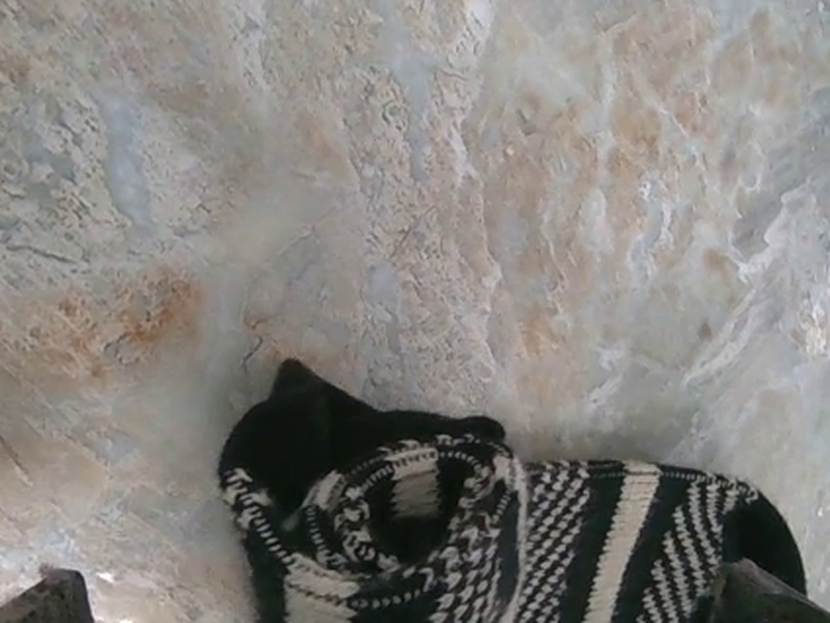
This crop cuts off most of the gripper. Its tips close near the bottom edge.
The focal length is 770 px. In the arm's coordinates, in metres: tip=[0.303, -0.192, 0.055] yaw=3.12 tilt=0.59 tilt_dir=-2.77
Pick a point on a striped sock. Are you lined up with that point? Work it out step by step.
Striped sock: pixel (590, 600)
Where the gripper would land: (377, 588)
Error right in the picture ≈ 0.073 m
Error up in the picture ≈ -0.045 m
Picture right, in the arm's axes = (cos(yaw), sin(yaw)) = (cos(3.12), sin(3.12)) = (-1.000, 0.022)
Picture up, in the arm's axes = (-sin(yaw), cos(yaw)) = (-0.022, -1.000)
Move = error right × picture right + error up × picture up = 0.073 × (-1.000, 0.022) + (-0.045) × (-0.022, -1.000) = (-0.072, 0.047) m
Target = tip + move = (0.303, -0.192) + (-0.072, 0.047) = (0.231, -0.145) m
Distance to move = √((-0.072)² + 0.047²) = 0.086 m
Lined up (within 0.02 m)? 0.086 ≥ 0.02, so no
